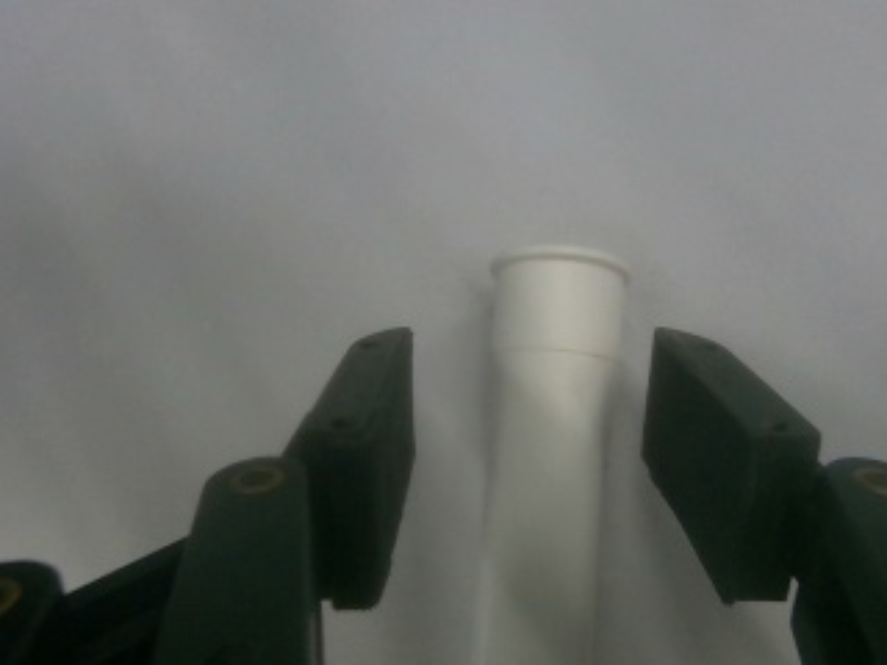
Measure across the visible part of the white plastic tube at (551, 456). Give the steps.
Physical span ≈ 2.0 cm
Opposite edges: (490, 453), (606, 459)
Span in the image = sqrt((606 - 490)^2 + (459 - 453)^2) = 116 px
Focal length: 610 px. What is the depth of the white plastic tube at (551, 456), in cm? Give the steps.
Depth = focal length * physical span / span in the image = 610 * 2.0 / 116 = 10.5 cm
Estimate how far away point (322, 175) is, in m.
0.147
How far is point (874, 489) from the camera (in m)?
0.064
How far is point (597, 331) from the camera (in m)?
0.106
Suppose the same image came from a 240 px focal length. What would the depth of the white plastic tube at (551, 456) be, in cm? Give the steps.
Depth = focal length * physical span / span in the image = 240 * 2.0 / 116 = 4.1 cm
